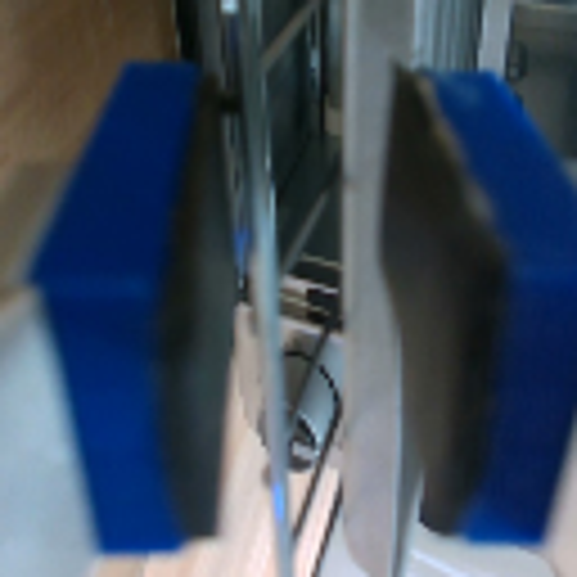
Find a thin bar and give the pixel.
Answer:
[254, 272]

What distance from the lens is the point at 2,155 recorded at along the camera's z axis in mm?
137
